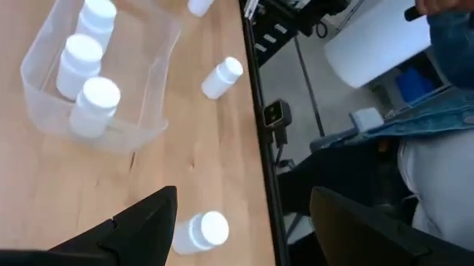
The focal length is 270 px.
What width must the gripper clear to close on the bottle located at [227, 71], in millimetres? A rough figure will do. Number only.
39
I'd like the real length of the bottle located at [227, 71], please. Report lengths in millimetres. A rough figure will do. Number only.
80
